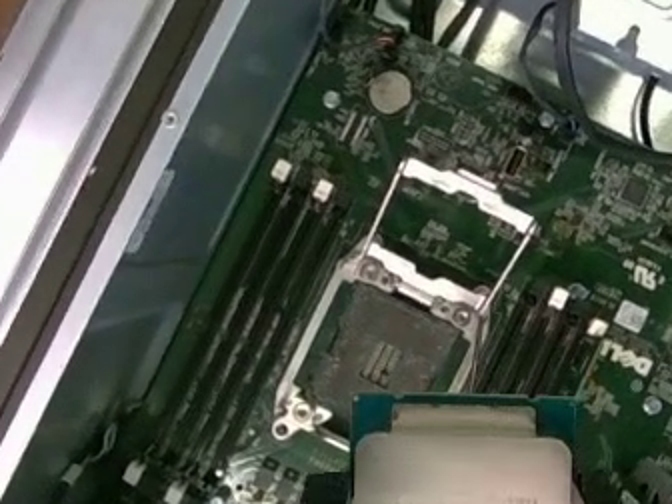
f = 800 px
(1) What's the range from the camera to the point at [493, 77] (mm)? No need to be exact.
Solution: About 362 mm.
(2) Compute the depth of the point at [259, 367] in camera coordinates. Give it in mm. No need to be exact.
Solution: The camera is 371 mm from the point at [259, 367].
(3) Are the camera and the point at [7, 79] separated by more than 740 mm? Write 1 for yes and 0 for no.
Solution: 0
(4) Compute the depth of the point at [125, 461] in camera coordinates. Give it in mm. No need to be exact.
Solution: Looks like 377 mm.
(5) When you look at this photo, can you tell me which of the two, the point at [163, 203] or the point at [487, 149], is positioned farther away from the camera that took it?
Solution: That would be the point at [487, 149].
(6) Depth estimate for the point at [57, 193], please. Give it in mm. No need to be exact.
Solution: I'd estimate 404 mm.
